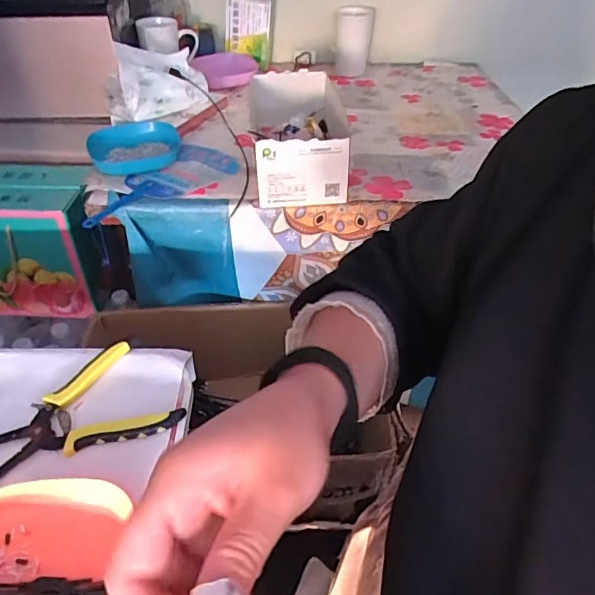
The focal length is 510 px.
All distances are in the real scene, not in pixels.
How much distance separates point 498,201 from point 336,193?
0.421m

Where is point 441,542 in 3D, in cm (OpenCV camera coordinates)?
(6.6, 11.3, 23.5)

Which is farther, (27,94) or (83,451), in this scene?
(27,94)

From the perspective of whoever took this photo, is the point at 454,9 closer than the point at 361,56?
Yes

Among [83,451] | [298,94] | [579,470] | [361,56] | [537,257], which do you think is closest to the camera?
[579,470]

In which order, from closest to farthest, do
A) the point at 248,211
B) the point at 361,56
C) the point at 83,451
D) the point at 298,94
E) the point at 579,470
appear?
the point at 579,470
the point at 83,451
the point at 248,211
the point at 298,94
the point at 361,56

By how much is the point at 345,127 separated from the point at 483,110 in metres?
0.270

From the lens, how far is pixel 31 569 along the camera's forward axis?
14.37 inches

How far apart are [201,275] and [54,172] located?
1.161ft

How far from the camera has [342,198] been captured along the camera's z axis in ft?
2.248

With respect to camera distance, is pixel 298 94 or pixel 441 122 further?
pixel 441 122

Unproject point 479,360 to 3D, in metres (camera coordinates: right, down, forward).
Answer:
(0.087, 0.030, 0.244)

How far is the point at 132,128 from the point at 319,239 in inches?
13.69

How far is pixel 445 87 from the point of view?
3.330 feet

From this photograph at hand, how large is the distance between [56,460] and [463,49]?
106.9 centimetres

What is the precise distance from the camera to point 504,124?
879 mm

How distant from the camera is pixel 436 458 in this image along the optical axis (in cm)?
24.9

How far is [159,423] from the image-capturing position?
1.460ft

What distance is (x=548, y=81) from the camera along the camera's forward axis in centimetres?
121.2

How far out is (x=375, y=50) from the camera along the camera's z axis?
1.096m

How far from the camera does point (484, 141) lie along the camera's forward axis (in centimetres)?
83.0

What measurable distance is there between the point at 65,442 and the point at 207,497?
280 mm

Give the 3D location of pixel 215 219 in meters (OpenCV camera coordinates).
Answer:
(-0.114, -0.109, 0.698)
